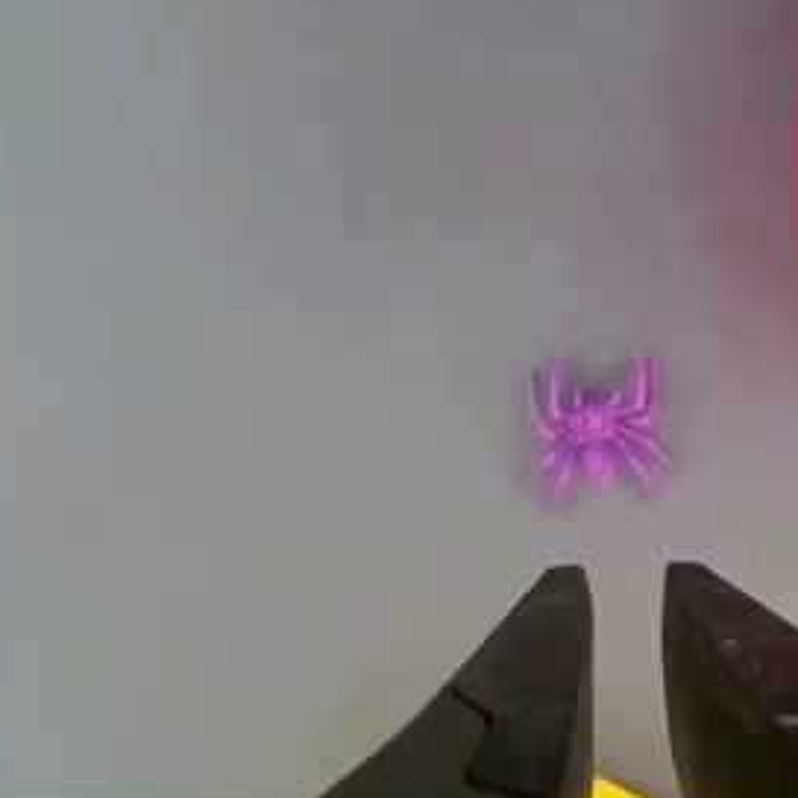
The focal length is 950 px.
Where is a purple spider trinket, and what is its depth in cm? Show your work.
Position in the image: (594, 423)
Opposite edges: (541, 436), (655, 420)
Span in the image = √((655 − 541)² + (436 − 420)²) = 115 px
Actual span ≈ 2.0 cm
Distance = focal length × actual span / span in the image = 950 × 2.0 / 115 = 16.5 cm
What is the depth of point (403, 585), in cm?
18.4
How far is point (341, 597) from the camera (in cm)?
18.5
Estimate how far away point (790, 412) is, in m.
0.171
